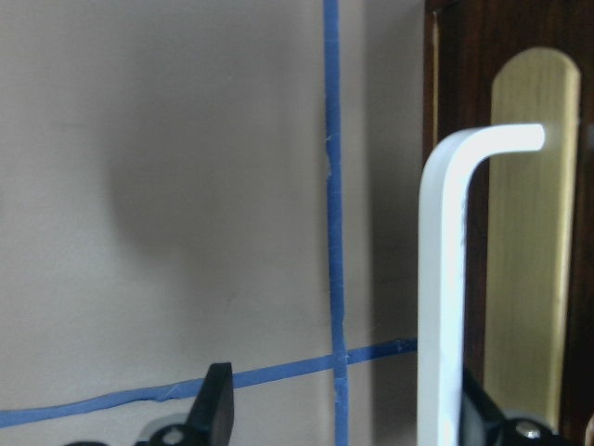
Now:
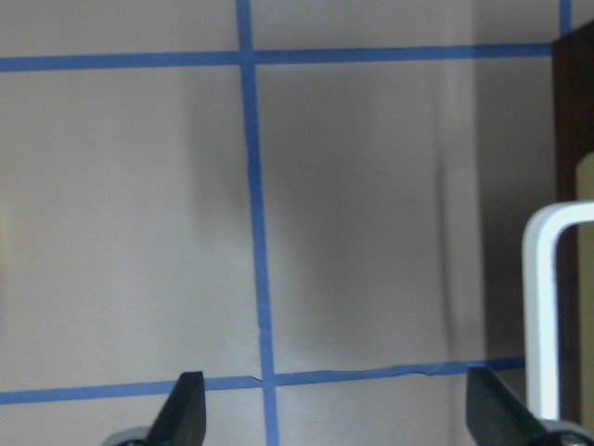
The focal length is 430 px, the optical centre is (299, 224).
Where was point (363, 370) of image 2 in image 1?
[66, 404]
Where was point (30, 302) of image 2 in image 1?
out of view
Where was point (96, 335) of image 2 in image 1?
out of view
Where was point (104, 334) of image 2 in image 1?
out of view
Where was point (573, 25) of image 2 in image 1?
out of view
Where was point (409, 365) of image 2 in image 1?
[136, 391]
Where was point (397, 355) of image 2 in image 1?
[117, 379]
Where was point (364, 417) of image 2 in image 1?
out of view
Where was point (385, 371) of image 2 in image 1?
[100, 402]
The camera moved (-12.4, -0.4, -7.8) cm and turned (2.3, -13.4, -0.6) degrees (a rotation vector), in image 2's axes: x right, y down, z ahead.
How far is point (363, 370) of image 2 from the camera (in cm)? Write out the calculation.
Match in image 1: (66, 404)
Lens distortion: small
With the camera's turn undone = (66, 404) rotated by (-2.3, 13.4, 0.6) degrees = (179, 405)
Parallax in x = 179 - 363 = -184 px
Pixels from centre = 179 - 299 = -120 px
Depth = (focal length · move right - pixels from centre · move ahead) / parallax = (430 · (-12.4) - (-120) · (-7.8)) / (-184) = (-5332 - 936) / (-184) = -6268 / (-184) = 34.1 cm
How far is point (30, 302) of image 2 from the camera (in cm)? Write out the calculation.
Match in image 1: out of view, so can't triangulate
Estimated depth ≈ 31.7 cm
